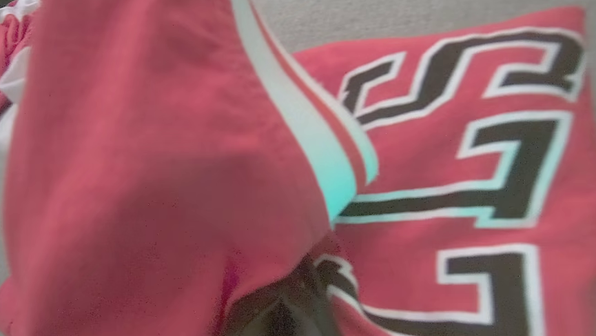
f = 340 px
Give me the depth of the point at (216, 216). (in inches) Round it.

I'd estimate 3 in.

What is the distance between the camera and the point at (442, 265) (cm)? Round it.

8 cm.

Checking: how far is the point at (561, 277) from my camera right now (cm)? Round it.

Maybe 7 cm.

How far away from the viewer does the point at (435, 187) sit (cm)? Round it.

Somewhere near 9 cm.

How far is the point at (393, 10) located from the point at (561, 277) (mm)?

It comes to 140 mm.

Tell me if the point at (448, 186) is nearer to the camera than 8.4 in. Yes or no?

yes

